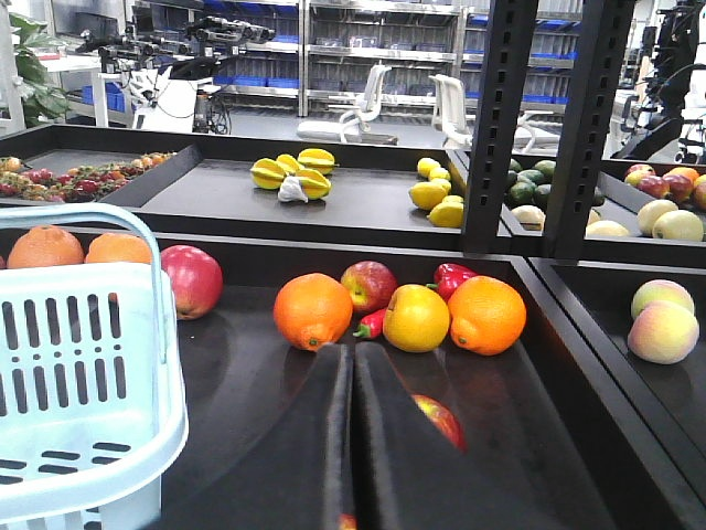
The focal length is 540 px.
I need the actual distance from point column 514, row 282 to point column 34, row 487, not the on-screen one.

About 643 mm.

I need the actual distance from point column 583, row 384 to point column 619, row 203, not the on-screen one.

About 1019 mm.

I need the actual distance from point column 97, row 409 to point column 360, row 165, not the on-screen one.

About 1157 mm.

